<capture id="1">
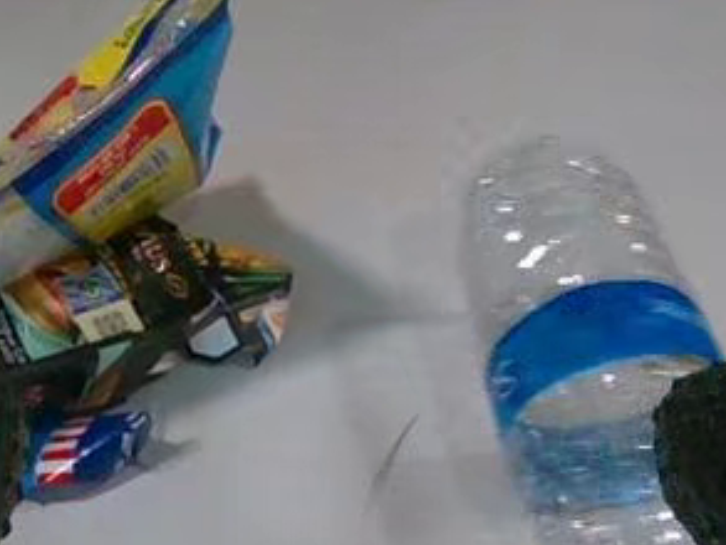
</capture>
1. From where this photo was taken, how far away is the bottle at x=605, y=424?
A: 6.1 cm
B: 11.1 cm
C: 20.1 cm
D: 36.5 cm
C
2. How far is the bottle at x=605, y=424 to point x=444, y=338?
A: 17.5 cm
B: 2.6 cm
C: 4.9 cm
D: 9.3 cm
D
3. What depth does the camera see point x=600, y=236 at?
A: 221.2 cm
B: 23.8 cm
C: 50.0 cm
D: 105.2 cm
B
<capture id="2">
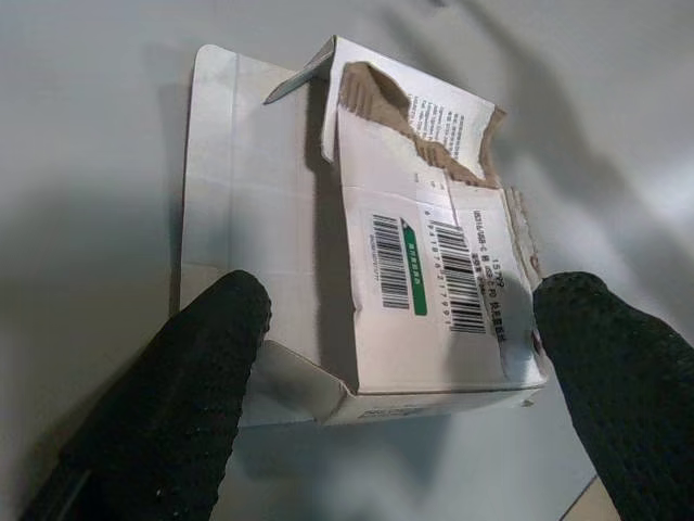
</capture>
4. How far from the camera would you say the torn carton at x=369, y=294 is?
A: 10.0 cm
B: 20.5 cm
A
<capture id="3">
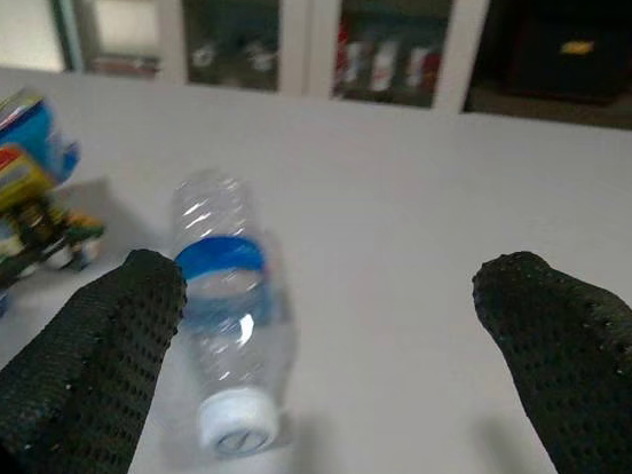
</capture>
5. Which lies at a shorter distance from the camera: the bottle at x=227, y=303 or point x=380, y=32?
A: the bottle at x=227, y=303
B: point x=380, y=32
A
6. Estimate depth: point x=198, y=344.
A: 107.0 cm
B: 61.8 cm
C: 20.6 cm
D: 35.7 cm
C
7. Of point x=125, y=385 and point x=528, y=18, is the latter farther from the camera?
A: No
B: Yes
B
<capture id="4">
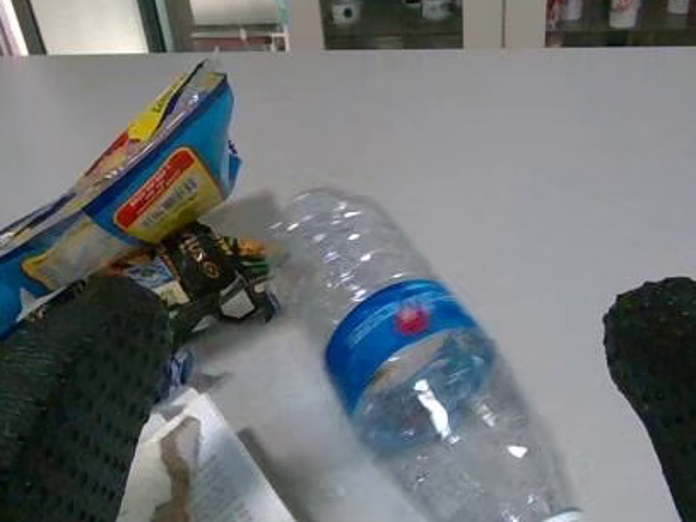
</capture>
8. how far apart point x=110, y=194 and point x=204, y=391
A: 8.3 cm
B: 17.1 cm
A
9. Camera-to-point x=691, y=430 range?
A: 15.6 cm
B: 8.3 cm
B
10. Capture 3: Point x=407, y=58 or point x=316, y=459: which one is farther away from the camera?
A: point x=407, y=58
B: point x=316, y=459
A
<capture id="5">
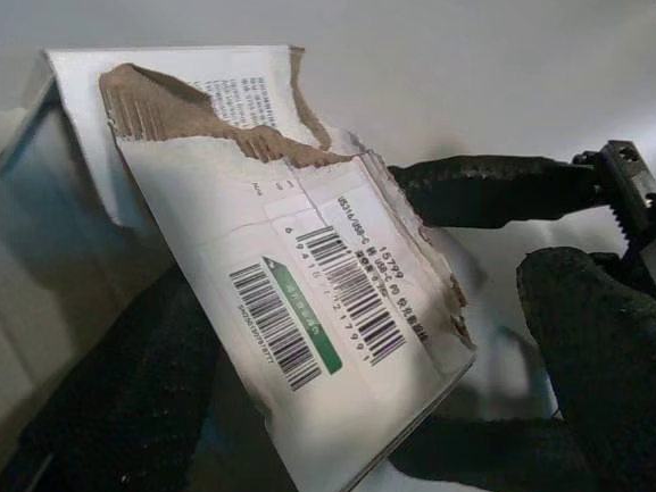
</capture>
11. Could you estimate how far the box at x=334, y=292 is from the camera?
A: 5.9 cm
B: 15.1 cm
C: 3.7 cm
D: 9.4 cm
D
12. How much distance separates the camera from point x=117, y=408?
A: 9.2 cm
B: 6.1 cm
B
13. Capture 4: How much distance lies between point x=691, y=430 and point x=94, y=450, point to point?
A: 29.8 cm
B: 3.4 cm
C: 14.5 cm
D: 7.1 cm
D
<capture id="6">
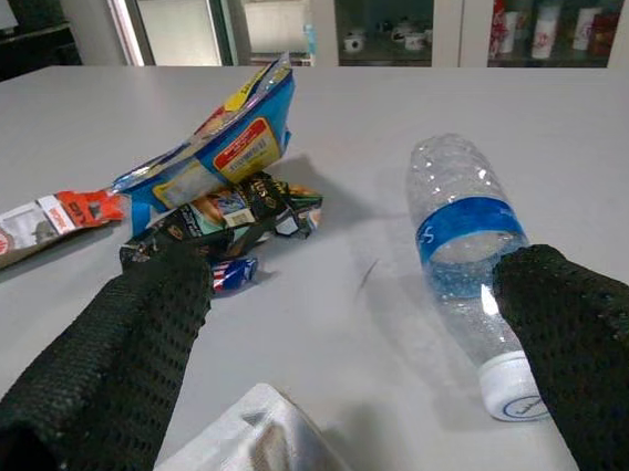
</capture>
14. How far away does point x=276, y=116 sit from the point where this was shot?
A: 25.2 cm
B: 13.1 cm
A
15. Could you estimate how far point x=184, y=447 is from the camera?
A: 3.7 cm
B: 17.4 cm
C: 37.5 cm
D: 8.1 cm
B
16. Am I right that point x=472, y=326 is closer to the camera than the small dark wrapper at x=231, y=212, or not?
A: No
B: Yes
B
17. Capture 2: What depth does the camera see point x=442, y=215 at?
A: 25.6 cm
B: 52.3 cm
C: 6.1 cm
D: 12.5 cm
D
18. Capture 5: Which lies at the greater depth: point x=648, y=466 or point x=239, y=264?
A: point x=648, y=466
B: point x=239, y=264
B
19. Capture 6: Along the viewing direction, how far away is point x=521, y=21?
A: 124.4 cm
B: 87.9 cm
B
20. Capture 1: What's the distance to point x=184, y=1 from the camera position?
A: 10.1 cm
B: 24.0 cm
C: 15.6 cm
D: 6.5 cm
B
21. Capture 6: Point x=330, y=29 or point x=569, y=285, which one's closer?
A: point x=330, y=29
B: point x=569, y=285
B
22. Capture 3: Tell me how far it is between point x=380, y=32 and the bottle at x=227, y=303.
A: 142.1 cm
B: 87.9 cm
B
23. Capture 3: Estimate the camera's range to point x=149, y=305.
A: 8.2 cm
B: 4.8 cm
A
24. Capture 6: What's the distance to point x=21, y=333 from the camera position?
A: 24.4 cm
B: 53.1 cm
A
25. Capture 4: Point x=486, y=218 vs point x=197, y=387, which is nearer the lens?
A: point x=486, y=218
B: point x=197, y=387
B
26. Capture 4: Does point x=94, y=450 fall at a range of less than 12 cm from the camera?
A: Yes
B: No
A
